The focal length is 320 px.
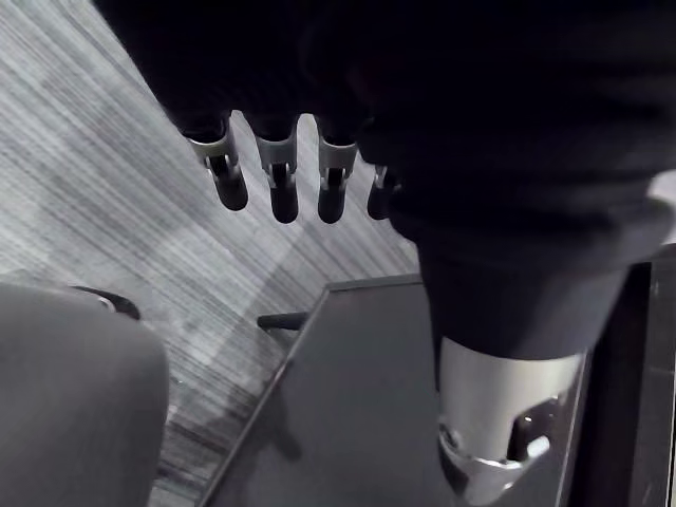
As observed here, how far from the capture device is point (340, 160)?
0.495 feet

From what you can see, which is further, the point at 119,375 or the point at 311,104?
the point at 119,375

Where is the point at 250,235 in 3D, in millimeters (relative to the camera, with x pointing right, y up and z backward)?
(-204, 62, -676)

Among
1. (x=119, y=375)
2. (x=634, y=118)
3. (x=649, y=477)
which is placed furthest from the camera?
(x=119, y=375)

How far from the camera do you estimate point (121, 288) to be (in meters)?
0.54

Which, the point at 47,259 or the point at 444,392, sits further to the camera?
the point at 47,259

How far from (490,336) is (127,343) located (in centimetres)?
22.0

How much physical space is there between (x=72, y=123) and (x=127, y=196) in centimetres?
13.5

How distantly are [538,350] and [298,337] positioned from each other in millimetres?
380

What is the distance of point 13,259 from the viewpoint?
46.8 centimetres

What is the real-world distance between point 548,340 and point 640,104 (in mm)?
46

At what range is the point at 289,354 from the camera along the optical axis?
0.42 metres

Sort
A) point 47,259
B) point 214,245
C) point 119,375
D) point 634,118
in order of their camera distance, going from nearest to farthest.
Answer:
point 634,118 < point 119,375 < point 47,259 < point 214,245

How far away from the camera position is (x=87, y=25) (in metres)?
0.53

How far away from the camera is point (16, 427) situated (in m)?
0.15

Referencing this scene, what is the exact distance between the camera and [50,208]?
1.629 feet

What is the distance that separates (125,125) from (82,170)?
105mm

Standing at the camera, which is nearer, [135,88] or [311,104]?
[311,104]

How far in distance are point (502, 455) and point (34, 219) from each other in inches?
26.14

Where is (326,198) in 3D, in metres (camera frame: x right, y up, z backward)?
(-0.011, 0.037, -0.181)

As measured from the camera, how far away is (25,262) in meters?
0.48

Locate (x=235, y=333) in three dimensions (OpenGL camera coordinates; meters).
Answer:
(-0.227, -0.139, -0.648)

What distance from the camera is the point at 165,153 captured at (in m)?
0.59
